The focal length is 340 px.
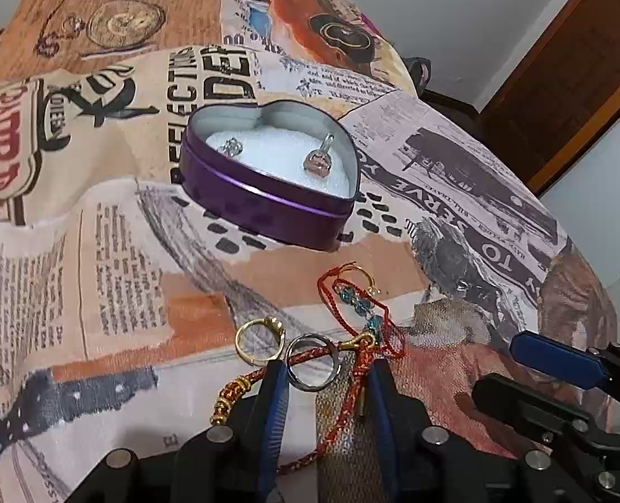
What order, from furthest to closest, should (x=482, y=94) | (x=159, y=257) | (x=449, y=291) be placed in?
(x=482, y=94)
(x=449, y=291)
(x=159, y=257)

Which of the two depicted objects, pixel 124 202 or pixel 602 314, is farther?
pixel 602 314

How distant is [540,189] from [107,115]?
4.264 ft

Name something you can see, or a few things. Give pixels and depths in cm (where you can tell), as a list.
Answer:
- purple heart tin (270,205): 15.6 cm
- gold ring (260,338)
- silver ring (314,369)
- red-gold cord (354,396)

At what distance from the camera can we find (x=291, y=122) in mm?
205

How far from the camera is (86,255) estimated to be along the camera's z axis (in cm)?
12.4

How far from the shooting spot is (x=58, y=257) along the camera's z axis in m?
0.12

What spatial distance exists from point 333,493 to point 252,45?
51.0 centimetres

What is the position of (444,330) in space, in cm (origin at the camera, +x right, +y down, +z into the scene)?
(6.9, 4.0, 16.2)

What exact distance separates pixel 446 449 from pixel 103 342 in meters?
0.12

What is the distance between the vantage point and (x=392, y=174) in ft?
0.83

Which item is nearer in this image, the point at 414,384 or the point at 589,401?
the point at 414,384

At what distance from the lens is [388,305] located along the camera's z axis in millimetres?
170

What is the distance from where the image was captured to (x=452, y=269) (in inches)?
7.88

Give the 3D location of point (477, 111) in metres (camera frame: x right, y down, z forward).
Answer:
(1.092, -0.964, 1.949)

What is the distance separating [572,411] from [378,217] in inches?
5.97

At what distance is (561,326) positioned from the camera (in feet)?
0.64

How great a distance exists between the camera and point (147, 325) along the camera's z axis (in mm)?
116
